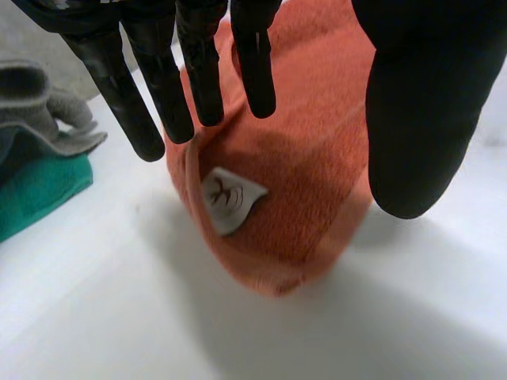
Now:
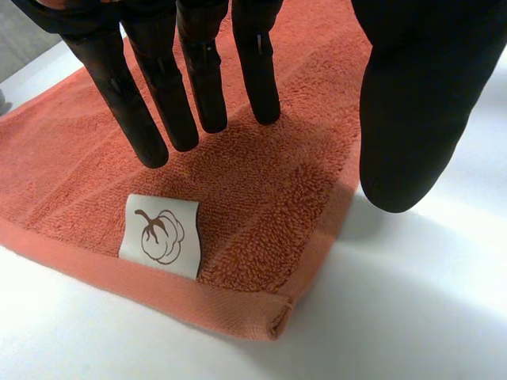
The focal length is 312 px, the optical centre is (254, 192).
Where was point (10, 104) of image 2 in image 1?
[98, 123]
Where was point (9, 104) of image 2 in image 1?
[97, 124]
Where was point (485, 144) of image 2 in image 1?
out of view
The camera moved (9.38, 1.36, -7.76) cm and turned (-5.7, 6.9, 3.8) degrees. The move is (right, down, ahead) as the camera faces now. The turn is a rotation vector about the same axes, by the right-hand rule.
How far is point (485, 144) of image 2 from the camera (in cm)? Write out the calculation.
Match in image 1: out of view, so can't triangulate
Depth by eye ≈ 16.7 cm
